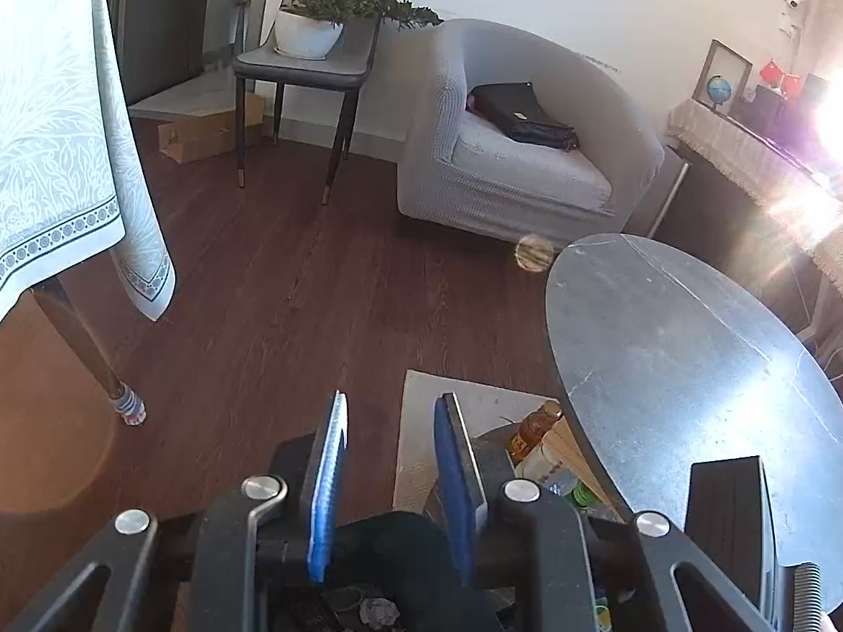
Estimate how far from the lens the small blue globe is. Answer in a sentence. The distance between the camera and the small blue globe comes out to 1261 millimetres.
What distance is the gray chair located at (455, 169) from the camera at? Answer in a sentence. The image puts the gray chair located at (455, 169) at a depth of 1106 millimetres.
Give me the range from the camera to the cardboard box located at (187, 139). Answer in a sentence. The distance between the camera and the cardboard box located at (187, 139) comes out to 1450 millimetres.
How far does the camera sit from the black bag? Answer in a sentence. The image puts the black bag at a depth of 1266 millimetres.
